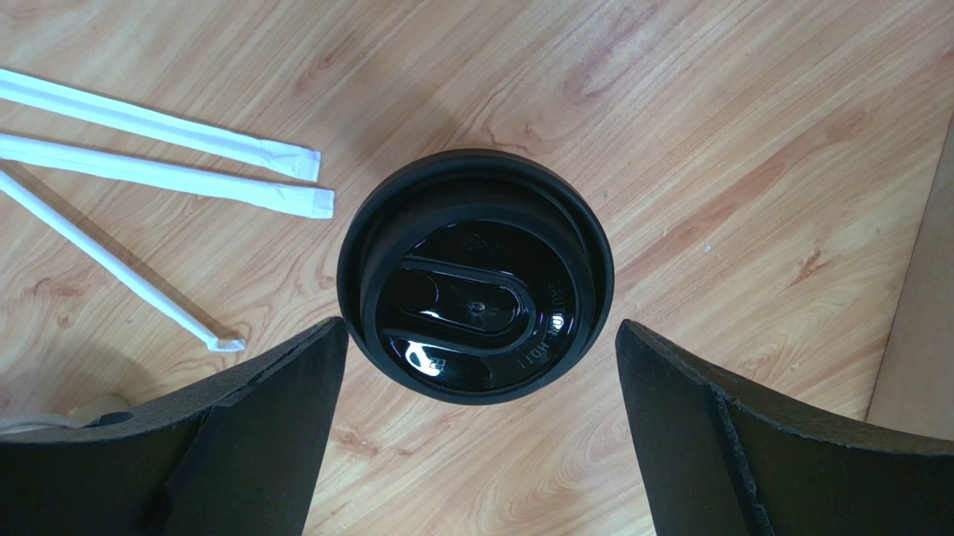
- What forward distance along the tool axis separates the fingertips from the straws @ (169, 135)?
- 10.5 centimeters
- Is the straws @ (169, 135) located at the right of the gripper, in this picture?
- No
